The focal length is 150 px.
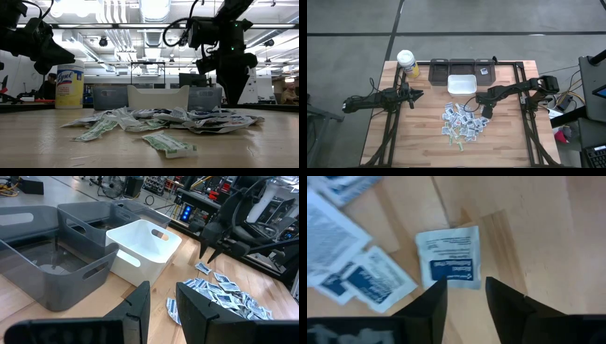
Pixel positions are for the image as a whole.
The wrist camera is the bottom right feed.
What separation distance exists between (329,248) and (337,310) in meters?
0.064

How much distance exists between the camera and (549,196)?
0.109 meters

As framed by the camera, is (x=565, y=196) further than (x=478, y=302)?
No

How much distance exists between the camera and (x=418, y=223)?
0.119m

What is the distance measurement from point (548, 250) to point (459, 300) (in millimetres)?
85

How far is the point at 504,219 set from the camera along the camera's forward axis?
115 millimetres

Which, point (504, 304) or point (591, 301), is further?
point (591, 301)

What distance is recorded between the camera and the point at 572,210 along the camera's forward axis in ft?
0.365

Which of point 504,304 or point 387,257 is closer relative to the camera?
point 504,304

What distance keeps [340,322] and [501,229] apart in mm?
110

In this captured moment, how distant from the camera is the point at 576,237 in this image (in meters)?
0.117

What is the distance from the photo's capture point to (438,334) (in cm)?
7.6

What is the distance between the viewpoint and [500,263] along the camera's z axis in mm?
126

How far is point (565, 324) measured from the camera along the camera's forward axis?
0.136 ft

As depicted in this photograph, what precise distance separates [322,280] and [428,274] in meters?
0.095

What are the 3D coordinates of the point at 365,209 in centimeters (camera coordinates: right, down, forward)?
(-7.0, -4.0, 11.7)

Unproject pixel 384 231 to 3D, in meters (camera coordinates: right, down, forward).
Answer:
(-0.057, -0.023, 0.122)
